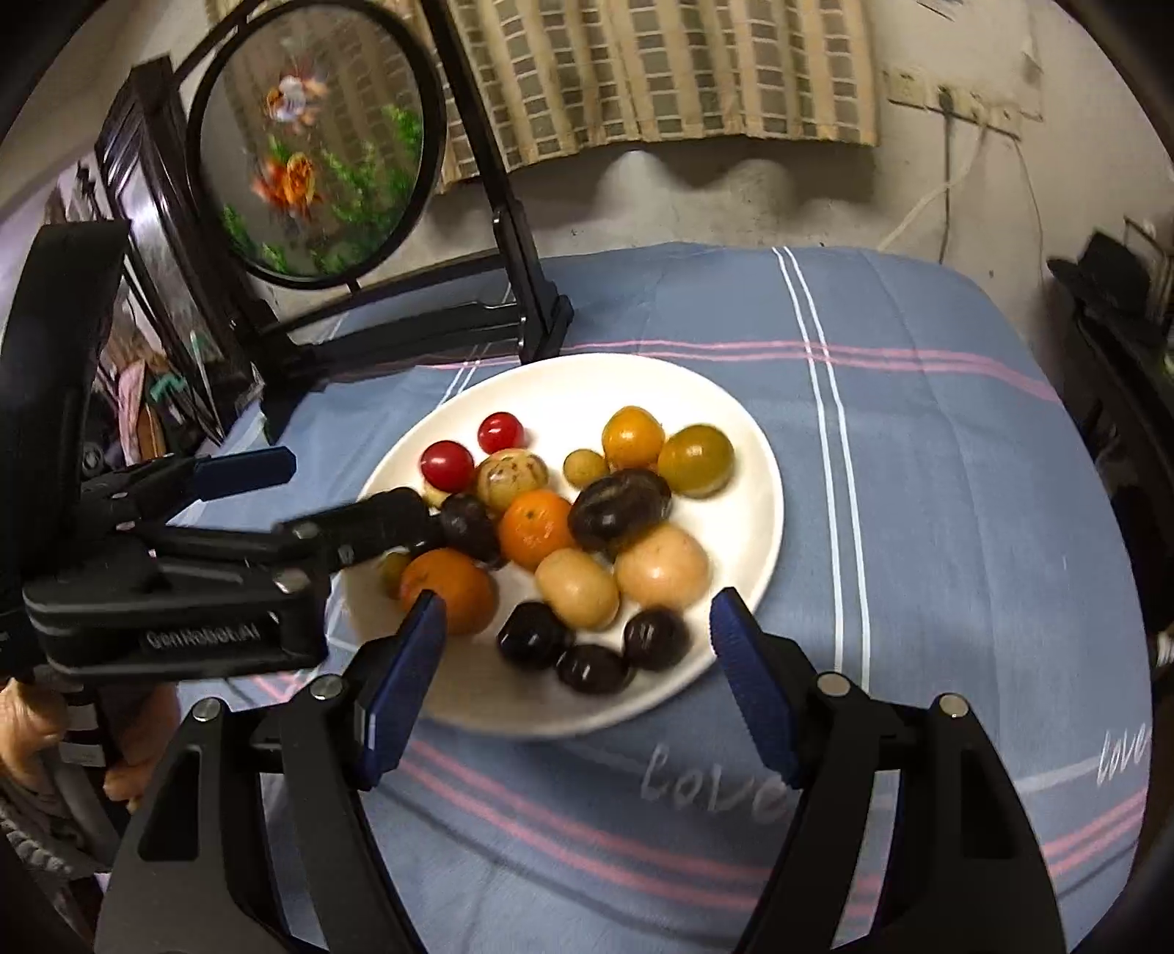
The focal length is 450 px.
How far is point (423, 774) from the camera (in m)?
0.183
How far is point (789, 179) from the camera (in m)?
0.689
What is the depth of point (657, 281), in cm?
41.2
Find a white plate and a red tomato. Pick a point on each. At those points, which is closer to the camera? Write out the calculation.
White plate: pixel (564, 402), depth ≈ 31.7 cm
Red tomato: pixel (446, 465), depth ≈ 23.8 cm
Comparison: 23.8 < 31.7
Answer: red tomato
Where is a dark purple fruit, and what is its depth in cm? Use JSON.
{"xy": [532, 637], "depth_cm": 19.1}
